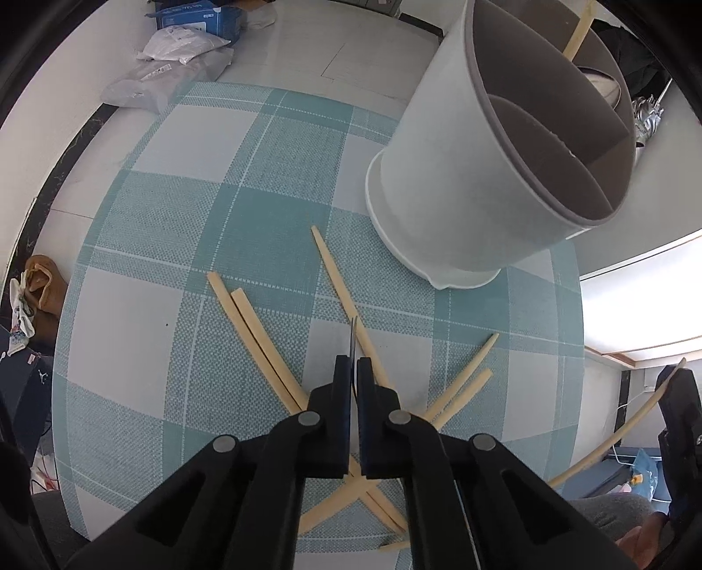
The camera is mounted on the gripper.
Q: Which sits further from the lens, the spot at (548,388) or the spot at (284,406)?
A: It's the spot at (548,388).
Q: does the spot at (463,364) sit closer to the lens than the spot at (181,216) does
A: no
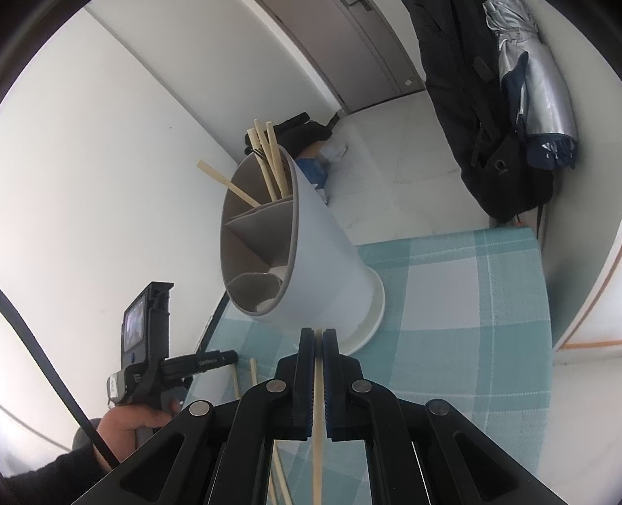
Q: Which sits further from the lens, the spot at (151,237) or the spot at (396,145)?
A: It's the spot at (396,145).
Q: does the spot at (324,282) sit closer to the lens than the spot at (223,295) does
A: yes
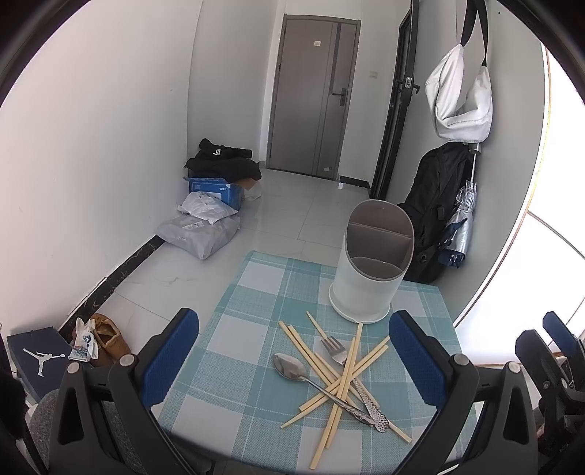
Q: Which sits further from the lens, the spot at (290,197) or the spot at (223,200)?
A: It's the spot at (290,197).
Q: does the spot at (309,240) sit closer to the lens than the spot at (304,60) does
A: yes
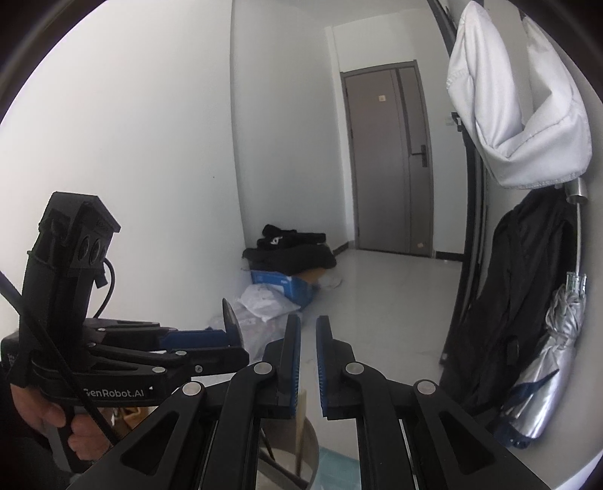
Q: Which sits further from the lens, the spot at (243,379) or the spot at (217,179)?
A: It's the spot at (217,179).
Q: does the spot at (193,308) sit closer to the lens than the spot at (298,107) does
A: yes
